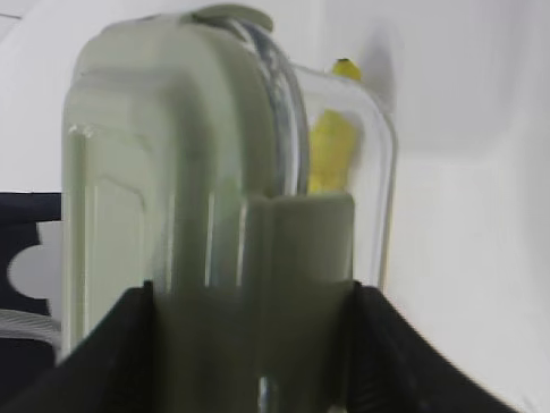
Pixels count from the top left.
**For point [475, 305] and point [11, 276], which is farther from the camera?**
Point [11, 276] is further away.

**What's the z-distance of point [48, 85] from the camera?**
Depth: 67.2 centimeters.

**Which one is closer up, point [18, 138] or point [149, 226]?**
It looks like point [149, 226] is nearer.

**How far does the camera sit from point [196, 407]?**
Somewhere near 10.3 centimeters.

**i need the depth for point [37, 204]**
Depth: 37.0 centimeters.

